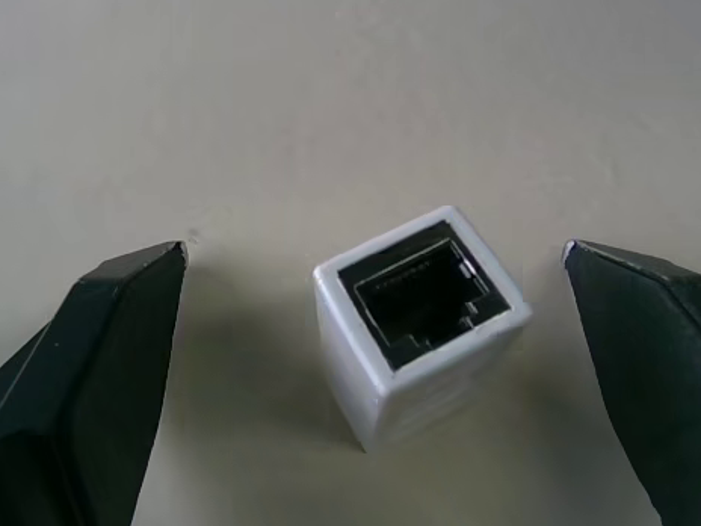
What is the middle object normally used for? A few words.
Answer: Connecting network cables
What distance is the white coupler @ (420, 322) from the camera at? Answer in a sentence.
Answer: It's roughly 88mm from the lens.
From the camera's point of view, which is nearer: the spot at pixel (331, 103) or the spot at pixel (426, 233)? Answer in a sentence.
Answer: The spot at pixel (426, 233) is closer.
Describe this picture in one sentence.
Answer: A small white block-shaped coupler with a black network-style socket sits on a plain pale surface between two dark gripper fingers.
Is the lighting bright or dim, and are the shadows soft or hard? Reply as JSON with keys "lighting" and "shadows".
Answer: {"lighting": "dim", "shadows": "soft"}
